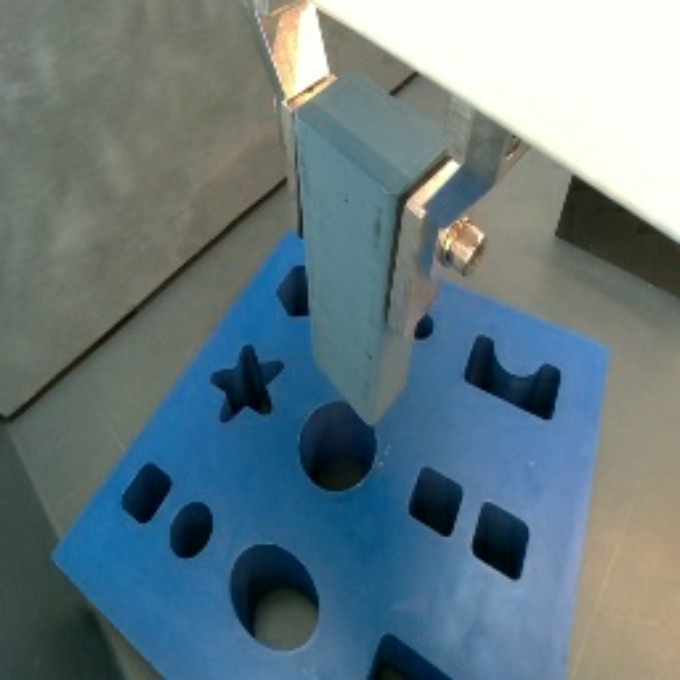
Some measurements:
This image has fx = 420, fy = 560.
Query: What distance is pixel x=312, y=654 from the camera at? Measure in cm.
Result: roughly 17.8 centimetres
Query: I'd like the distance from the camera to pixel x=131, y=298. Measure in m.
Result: roughly 0.365 metres
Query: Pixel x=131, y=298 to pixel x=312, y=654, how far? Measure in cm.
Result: roughly 28.3 centimetres
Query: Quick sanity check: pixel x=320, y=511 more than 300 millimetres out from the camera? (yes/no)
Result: no
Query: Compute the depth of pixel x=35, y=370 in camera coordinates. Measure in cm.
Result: roughly 32.6 centimetres
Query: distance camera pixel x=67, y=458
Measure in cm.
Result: roughly 29.9 centimetres
